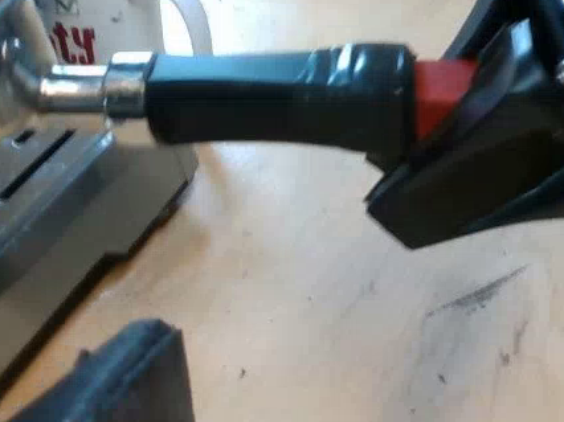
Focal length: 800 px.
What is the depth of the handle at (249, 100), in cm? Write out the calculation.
Actual size ≈ 7.4 cm
Edges: (144, 100), (413, 100)
Size in pixels = 413 - 144 = 269 px
Depth = focal length * actual size / size in pixels = 800 * 7.4 / 269 = 22.0 cm
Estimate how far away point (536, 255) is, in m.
0.411
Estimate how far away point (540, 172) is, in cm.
20.0
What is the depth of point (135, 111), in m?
0.220
